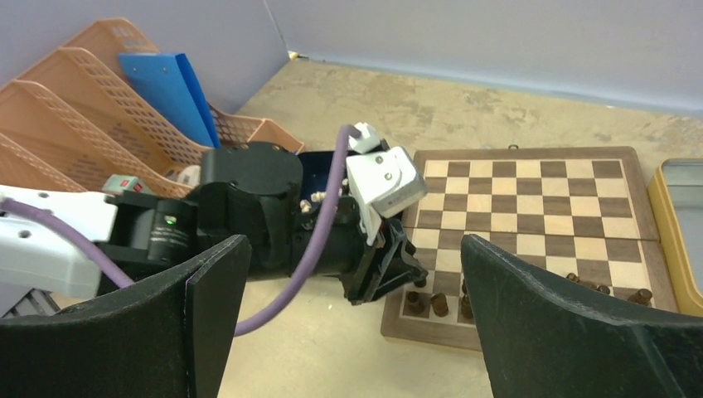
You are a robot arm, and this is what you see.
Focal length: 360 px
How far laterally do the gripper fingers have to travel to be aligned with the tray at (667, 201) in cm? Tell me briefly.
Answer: Roughly 33.0 cm to the right.
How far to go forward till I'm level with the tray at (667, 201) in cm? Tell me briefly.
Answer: Approximately 15.7 cm.
